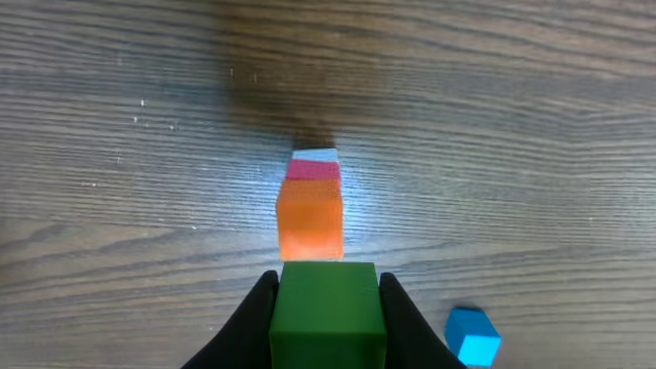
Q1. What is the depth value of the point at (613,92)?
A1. The picture puts the point at (613,92) at a depth of 196 mm.

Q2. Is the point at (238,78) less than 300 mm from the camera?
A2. Yes

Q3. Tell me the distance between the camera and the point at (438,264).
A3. In camera coordinates, the point at (438,264) has a depth of 232 mm.

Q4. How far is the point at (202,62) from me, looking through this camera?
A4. The distance between the camera and the point at (202,62) comes out to 181 mm.

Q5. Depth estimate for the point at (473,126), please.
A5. The z-distance from the camera to the point at (473,126) is 199 mm.

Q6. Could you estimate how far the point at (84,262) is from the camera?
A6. The point at (84,262) has a depth from the camera of 221 mm.

